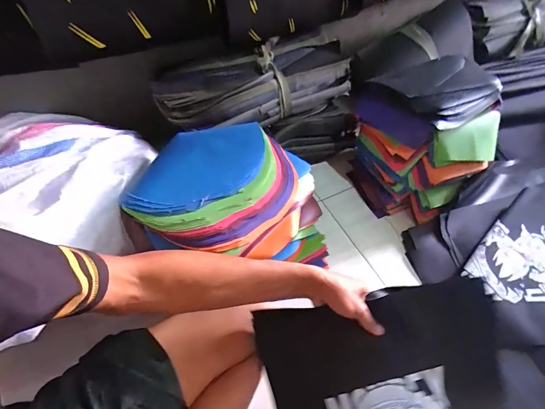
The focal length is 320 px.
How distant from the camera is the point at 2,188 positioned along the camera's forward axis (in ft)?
1.683

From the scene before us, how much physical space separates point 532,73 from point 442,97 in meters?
0.508

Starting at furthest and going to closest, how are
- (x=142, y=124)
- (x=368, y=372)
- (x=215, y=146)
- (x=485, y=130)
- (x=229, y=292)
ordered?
(x=142, y=124), (x=485, y=130), (x=215, y=146), (x=368, y=372), (x=229, y=292)

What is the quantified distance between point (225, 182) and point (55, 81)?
0.435 m

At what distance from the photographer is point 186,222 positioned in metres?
0.493

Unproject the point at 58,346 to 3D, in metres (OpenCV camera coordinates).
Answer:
(-0.402, 0.268, 0.616)

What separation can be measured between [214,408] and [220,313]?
0.454ft

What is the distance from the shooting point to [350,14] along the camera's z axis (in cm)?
76.9

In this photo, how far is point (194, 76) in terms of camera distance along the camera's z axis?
710 mm

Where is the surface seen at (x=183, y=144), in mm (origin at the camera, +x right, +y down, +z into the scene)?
(-159, -108, 596)

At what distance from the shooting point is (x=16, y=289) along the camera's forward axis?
248mm

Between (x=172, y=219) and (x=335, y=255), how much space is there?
36.1 centimetres

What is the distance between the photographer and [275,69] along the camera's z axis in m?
0.708

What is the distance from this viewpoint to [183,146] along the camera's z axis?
0.591 meters

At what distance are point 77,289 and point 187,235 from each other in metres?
0.207

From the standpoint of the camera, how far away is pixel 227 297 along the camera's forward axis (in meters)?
0.425

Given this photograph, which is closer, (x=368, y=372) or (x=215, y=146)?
(x=368, y=372)

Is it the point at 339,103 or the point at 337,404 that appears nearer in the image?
the point at 337,404

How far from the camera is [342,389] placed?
1.622 feet

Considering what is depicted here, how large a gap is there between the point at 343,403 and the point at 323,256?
27.0cm

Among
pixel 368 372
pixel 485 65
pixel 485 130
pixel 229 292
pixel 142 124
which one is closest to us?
pixel 229 292

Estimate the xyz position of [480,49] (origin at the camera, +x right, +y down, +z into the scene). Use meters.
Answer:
(0.575, -0.424, 0.888)

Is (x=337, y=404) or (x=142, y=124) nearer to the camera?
(x=337, y=404)
